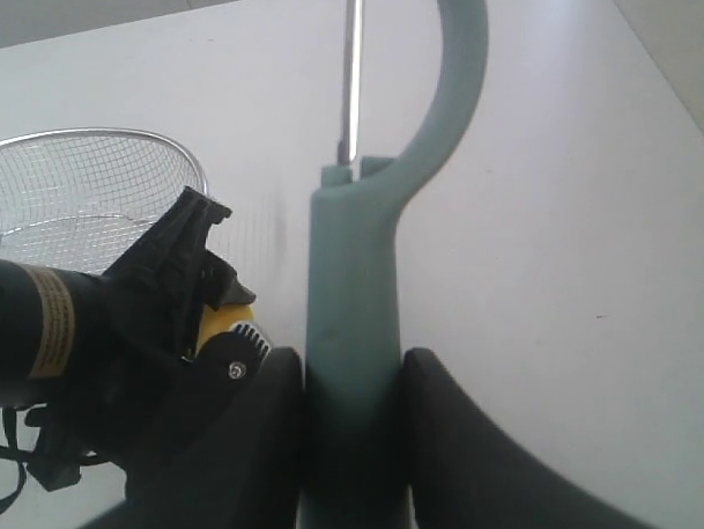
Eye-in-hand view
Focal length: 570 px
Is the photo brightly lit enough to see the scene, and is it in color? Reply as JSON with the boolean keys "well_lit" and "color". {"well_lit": true, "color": true}
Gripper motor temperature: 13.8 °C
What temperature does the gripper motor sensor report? The gripper motor temperature is 13.8 °C.
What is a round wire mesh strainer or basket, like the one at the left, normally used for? It is normally used for draining or holding food while letting liquid pass through.
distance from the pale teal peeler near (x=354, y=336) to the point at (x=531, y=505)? Roughly 0.045 m.
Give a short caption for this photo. Gripper holding a teal kitchen tool
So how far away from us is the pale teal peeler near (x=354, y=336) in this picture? It's roughly 0.103 m from the lens.
